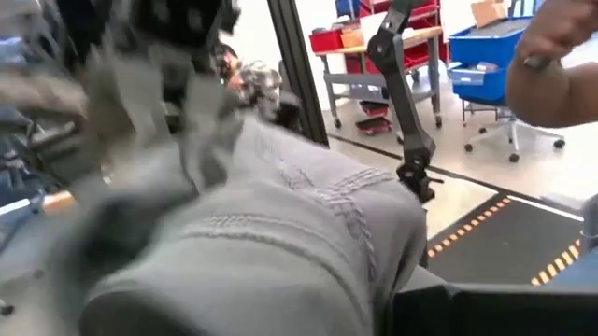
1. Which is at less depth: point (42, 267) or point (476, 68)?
point (476, 68)
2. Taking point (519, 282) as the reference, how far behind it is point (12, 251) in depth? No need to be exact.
~1.5 m
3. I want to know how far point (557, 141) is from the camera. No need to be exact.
~2.3 m
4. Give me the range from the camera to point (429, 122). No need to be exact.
~3.2 m
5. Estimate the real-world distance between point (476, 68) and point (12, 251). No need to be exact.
~4.3 m
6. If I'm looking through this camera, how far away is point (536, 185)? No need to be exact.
~1.9 m
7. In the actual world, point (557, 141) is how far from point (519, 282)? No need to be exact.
~1.6 m
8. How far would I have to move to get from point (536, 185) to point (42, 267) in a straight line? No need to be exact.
~3.7 m
